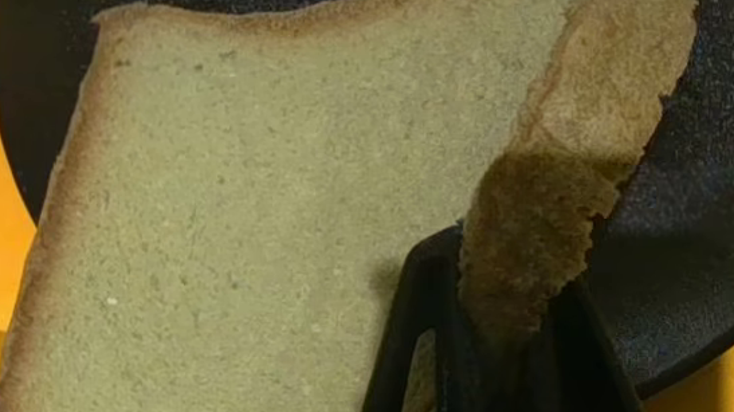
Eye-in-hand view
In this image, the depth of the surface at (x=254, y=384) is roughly 5.8in.
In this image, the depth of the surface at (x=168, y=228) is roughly 6.4in.
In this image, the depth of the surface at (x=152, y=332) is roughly 6.2in.
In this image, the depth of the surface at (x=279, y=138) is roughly 6.3in.
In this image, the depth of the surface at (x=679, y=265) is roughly 7.4in.
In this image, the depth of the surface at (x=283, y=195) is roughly 6.2in.
